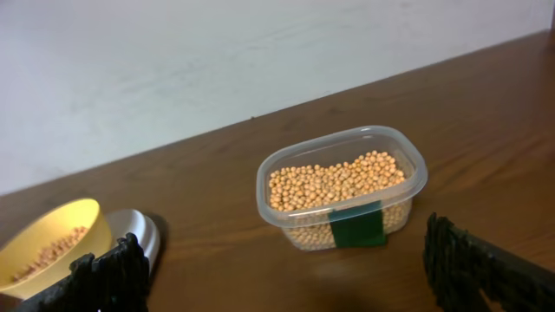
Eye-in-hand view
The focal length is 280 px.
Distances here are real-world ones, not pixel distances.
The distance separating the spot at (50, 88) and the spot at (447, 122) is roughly 0.73 meters.
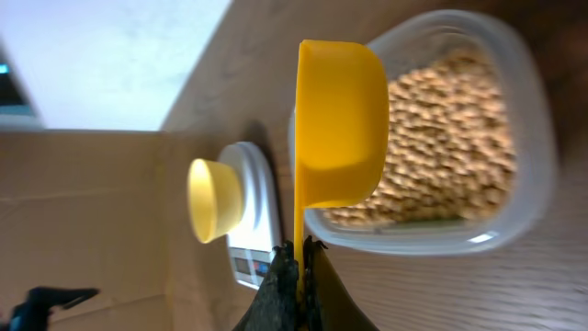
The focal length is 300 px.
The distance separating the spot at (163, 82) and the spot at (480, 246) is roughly 0.81 meters.
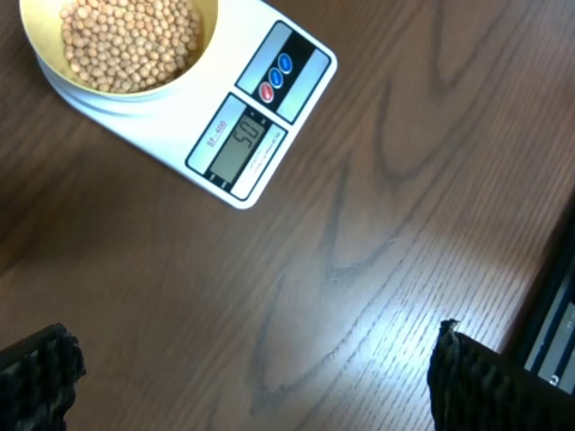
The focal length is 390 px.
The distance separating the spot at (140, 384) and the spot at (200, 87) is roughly 0.23 meters.
